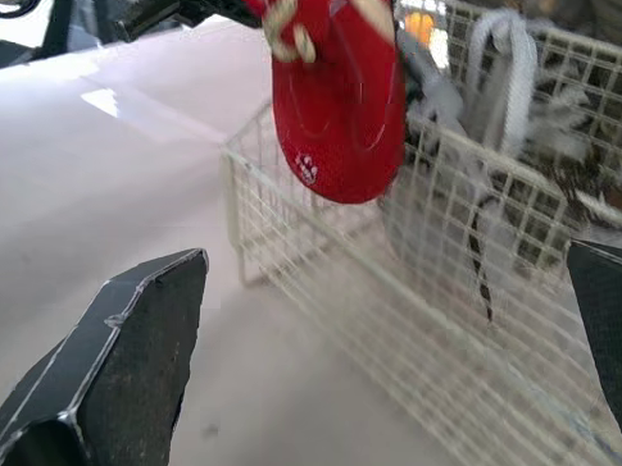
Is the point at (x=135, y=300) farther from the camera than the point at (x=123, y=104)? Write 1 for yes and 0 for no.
0
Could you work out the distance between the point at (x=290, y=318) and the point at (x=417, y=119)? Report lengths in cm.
15.2
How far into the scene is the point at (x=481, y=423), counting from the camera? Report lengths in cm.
27.1
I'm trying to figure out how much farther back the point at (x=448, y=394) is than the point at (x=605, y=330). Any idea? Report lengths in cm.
20.0
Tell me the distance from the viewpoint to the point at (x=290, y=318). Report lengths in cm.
32.7
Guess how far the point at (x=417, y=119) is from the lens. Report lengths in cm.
24.7
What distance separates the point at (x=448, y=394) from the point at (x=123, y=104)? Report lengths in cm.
45.6
